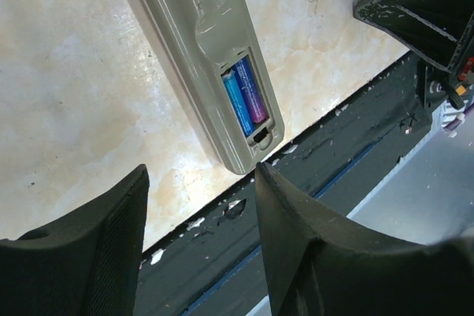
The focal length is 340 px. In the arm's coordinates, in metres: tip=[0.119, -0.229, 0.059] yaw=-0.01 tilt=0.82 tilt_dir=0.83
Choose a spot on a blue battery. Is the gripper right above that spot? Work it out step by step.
Blue battery: at (229, 79)
Going straight down, the gripper lands at: (151, 140)
Offset right in the image: about 0.037 m
Offset up in the image: about 0.032 m
Image right, in the arm's axes = (cos(yaw), sin(yaw)) = (cos(-0.01), sin(-0.01)) = (1.000, -0.010)
Image up, in the arm's axes = (-sin(yaw), cos(yaw)) = (0.010, 1.000)
Move = offset right * image right + offset up * image up = 0.037 * (1.000, -0.010) + 0.032 * (0.010, 1.000) = (0.037, 0.032) m
Goal = tip + move = (0.119, -0.229) + (0.037, 0.032) = (0.156, -0.197) m
Length of the move = sqrt(0.037^2 + 0.032^2) = 0.049 m
Lined up (within 0.02 m)? 0.049 >= 0.02, so no
